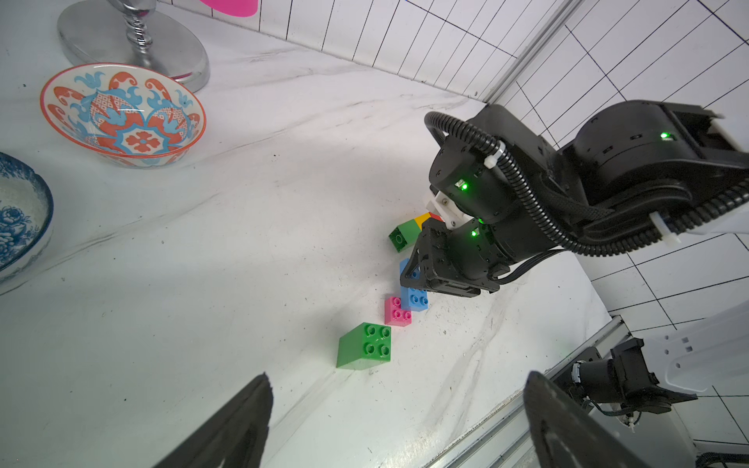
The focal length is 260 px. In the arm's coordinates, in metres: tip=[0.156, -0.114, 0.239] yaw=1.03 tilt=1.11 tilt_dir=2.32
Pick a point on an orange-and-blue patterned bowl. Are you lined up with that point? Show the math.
Orange-and-blue patterned bowl: pixel (121, 109)
Spot straight below the gripper: (277, 403)
Error right in the image ~ -0.229 m
Error up in the image ~ 0.264 m
Image right, in the arm's axes = (cos(yaw), sin(yaw)) = (cos(1.03), sin(1.03)) = (0.515, 0.857)
Image up, in the arm's axes = (-sin(yaw), cos(yaw)) = (-0.857, 0.515)
Move = error right * image right + error up * image up = -0.229 * (0.515, 0.857) + 0.264 * (-0.857, 0.515) = (-0.344, -0.060) m
Target = tip + move = (0.156, -0.114) + (-0.344, -0.060) = (-0.188, -0.174) m
Length of the move = sqrt((-0.344)**2 + (-0.060)**2) = 0.349 m
Lined up (within 0.02 m)? 0.349 >= 0.02, so no
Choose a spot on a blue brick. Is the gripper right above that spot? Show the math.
Blue brick: pixel (414, 301)
Spot straight below the gripper: (277, 403)
Error right in the image ~ 0.143 m
Error up in the image ~ 0.110 m
Image right, in the arm's axes = (cos(yaw), sin(yaw)) = (cos(1.03), sin(1.03)) = (0.515, 0.857)
Image up, in the arm's axes = (-sin(yaw), cos(yaw)) = (-0.857, 0.515)
Move = error right * image right + error up * image up = 0.143 * (0.515, 0.857) + 0.110 * (-0.857, 0.515) = (-0.021, 0.179) m
Target = tip + move = (0.156, -0.114) + (-0.021, 0.179) = (0.135, 0.065) m
Length of the move = sqrt((-0.021)**2 + 0.179**2) = 0.180 m
Lined up (within 0.02 m)? 0.180 >= 0.02, so no
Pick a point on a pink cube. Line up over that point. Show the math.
Pink cube: pixel (396, 316)
Spot straight below the gripper: (277, 403)
Error right in the image ~ 0.126 m
Error up in the image ~ 0.095 m
Image right, in the arm's axes = (cos(yaw), sin(yaw)) = (cos(1.03), sin(1.03)) = (0.515, 0.857)
Image up, in the arm's axes = (-sin(yaw), cos(yaw)) = (-0.857, 0.515)
Move = error right * image right + error up * image up = 0.126 * (0.515, 0.857) + 0.095 * (-0.857, 0.515) = (-0.017, 0.157) m
Target = tip + move = (0.156, -0.114) + (-0.017, 0.157) = (0.139, 0.043) m
Length of the move = sqrt((-0.017)**2 + 0.157**2) = 0.158 m
Lined up to begin with (within 0.02 m)? 0.158 >= 0.02, so no
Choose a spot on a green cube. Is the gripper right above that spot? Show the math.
Green cube: pixel (365, 343)
Spot straight below the gripper: (277, 403)
Error right in the image ~ 0.059 m
Error up in the image ~ 0.046 m
Image right, in the arm's axes = (cos(yaw), sin(yaw)) = (cos(1.03), sin(1.03)) = (0.515, 0.857)
Image up, in the arm's axes = (-sin(yaw), cos(yaw)) = (-0.857, 0.515)
Move = error right * image right + error up * image up = 0.059 * (0.515, 0.857) + 0.046 * (-0.857, 0.515) = (-0.009, 0.074) m
Target = tip + move = (0.156, -0.114) + (-0.009, 0.074) = (0.147, -0.040) m
Length of the move = sqrt((-0.009)**2 + 0.074**2) = 0.075 m
Lined up (within 0.02 m)? 0.075 >= 0.02, so no
